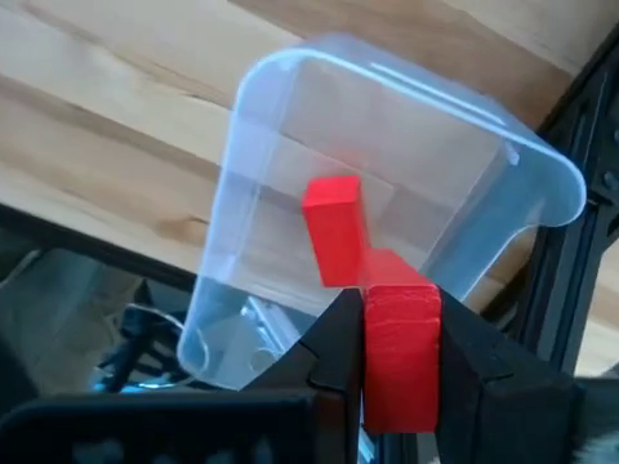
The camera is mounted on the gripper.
| distance camera to pixel 253,150 | 24.8 cm |
| distance camera to pixel 543,93 | 20.7 cm |
| distance camera to the red block @ 402,355 | 8.2 cm |
| distance camera to pixel 412,401 | 8.3 cm |
